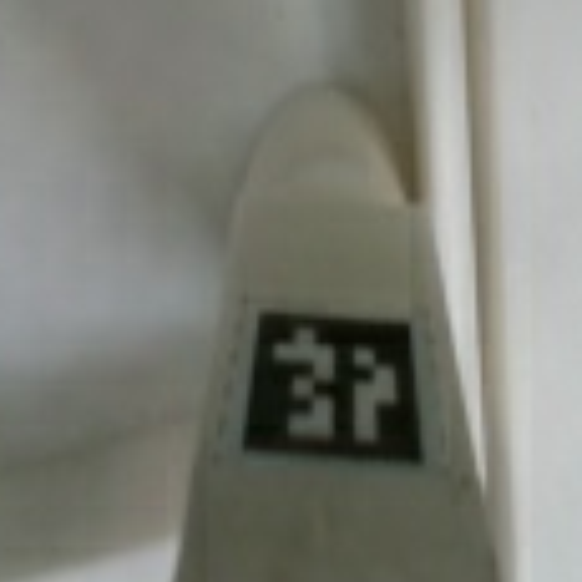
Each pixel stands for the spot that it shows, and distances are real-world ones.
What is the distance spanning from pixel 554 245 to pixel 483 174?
0.01 meters

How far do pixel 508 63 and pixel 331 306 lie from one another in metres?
0.04

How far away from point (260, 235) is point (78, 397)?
0.07 meters

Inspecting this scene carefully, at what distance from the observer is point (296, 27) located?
151 millimetres

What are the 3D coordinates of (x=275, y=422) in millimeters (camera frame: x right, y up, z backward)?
(-2, -8, -90)

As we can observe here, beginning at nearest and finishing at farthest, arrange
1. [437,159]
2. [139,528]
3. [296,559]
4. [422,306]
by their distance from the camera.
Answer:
[296,559], [422,306], [437,159], [139,528]

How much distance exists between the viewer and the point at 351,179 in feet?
0.44

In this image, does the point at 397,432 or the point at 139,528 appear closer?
the point at 397,432

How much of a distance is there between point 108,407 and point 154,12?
4.8 centimetres

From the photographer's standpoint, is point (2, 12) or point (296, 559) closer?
point (296, 559)

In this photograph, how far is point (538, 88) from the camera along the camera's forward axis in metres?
0.13

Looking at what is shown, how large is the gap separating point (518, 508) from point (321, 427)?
70mm

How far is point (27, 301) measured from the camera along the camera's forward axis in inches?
6.38

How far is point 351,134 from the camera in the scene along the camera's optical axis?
0.14 meters

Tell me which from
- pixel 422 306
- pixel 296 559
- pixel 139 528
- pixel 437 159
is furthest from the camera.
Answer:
pixel 139 528

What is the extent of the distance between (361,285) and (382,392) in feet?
0.06

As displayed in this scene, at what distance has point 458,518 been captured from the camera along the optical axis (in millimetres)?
80

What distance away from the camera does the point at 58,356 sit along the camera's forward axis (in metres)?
0.17

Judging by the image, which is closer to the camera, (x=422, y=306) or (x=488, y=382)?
(x=422, y=306)

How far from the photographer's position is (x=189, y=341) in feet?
0.54

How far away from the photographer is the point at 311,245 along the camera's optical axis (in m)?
0.12

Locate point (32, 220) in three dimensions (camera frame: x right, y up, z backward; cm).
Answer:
(-5.0, 0.8, -15.9)

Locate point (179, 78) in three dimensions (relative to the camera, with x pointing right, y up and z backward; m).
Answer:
(-0.021, 0.023, -0.153)
